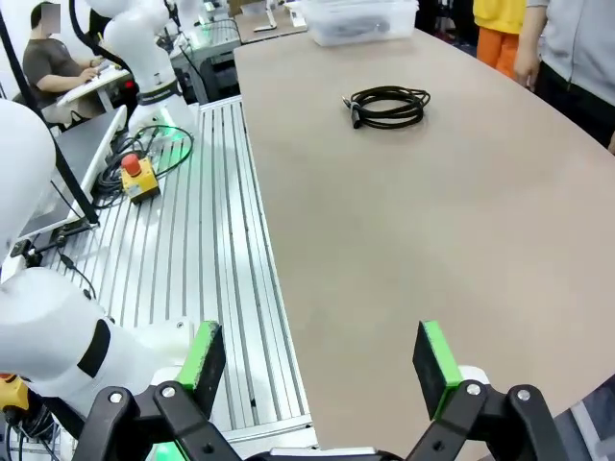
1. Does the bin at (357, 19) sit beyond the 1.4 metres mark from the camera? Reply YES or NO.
NO
